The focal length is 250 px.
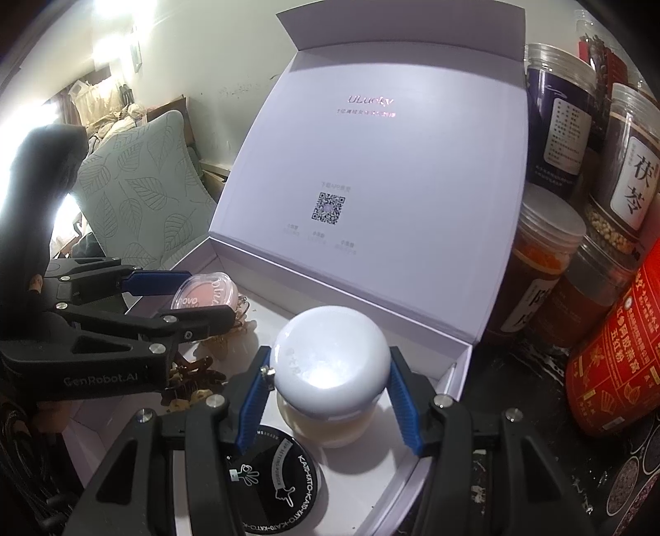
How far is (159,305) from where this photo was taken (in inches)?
7.20

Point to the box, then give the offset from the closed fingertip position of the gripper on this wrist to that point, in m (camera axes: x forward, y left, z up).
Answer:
(458, 371), offset (-0.008, -0.071, -0.011)

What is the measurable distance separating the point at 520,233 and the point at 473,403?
0.122m

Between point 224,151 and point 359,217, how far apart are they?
80.1cm

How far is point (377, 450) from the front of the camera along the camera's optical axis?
0.441 feet

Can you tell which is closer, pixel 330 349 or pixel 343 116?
pixel 330 349

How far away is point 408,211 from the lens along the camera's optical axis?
135 mm

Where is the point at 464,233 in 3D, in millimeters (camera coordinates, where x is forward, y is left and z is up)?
(121, -74, 28)

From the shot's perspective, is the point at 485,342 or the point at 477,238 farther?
the point at 485,342

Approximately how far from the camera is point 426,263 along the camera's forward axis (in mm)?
130

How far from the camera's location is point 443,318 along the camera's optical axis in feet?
0.413

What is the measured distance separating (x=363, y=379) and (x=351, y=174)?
12.2 centimetres

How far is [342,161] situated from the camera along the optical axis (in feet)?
0.504

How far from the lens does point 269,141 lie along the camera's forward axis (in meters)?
0.184

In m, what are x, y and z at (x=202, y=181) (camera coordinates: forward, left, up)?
(0.903, 0.522, 0.433)

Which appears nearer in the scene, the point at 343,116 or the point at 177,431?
the point at 177,431

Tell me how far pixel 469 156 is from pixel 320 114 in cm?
11.5

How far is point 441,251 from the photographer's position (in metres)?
0.127
